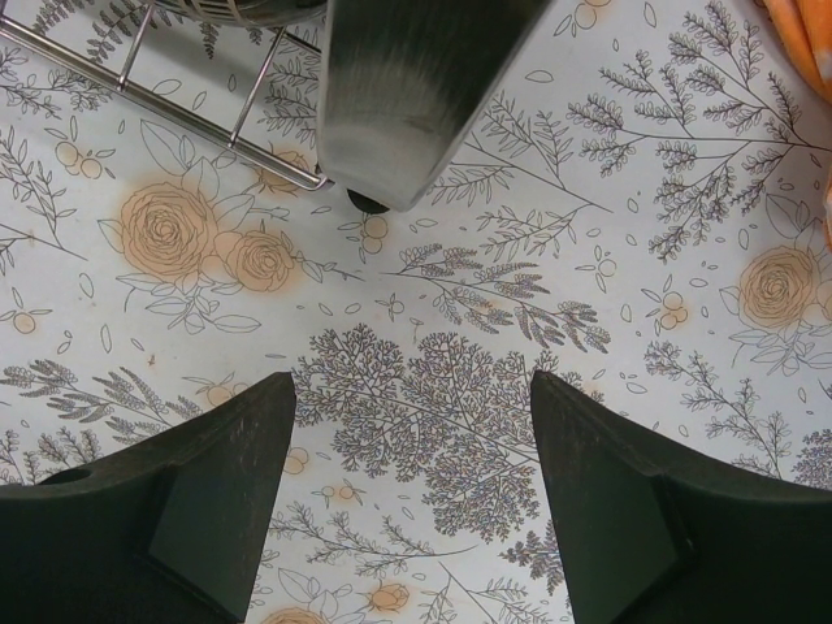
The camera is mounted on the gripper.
Where's the floral table cover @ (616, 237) relative to the claw, left or right?
(A) left (B) right
-> (B)
Let me know the depth of the floral table cover.
(A) 129 mm (B) 229 mm
-> (B)
